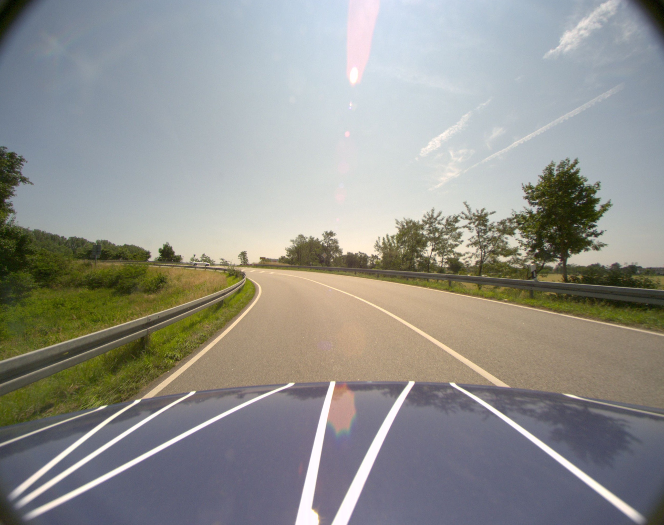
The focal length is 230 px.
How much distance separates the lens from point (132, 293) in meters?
34.5

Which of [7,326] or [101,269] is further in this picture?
[101,269]

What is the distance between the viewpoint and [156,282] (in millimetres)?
30847

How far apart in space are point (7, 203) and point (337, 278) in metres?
33.1

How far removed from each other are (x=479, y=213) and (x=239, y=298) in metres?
18.1

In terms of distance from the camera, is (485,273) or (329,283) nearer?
(329,283)

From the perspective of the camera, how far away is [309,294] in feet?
39.0

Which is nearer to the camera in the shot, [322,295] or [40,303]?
[322,295]

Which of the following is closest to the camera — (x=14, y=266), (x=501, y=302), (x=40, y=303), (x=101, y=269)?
(x=501, y=302)

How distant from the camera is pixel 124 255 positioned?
7902 centimetres

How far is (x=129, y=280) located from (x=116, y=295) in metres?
2.72

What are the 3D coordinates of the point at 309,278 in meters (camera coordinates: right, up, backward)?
(-2.24, -1.25, -21.63)

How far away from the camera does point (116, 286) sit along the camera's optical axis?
37355mm

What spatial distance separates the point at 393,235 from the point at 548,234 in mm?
19204

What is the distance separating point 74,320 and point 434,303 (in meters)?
28.3

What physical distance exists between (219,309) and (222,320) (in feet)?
2.74

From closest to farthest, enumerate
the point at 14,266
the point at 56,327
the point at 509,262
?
the point at 509,262 → the point at 56,327 → the point at 14,266

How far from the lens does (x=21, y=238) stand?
79.2 feet

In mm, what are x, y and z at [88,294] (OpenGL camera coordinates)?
(-35357, -4263, -33677)

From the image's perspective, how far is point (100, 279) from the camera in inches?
1532

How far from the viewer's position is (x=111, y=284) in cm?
3770

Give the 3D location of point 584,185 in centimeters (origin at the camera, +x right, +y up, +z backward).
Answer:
(1062, 334, -985)

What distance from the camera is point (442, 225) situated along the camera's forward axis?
62.8 feet
